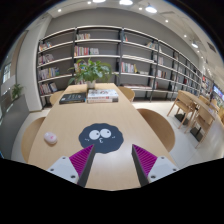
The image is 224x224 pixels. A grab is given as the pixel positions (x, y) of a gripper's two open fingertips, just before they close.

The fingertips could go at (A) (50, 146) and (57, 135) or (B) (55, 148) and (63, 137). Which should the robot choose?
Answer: A

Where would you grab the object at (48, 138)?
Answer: [[45, 144], [54, 133]]

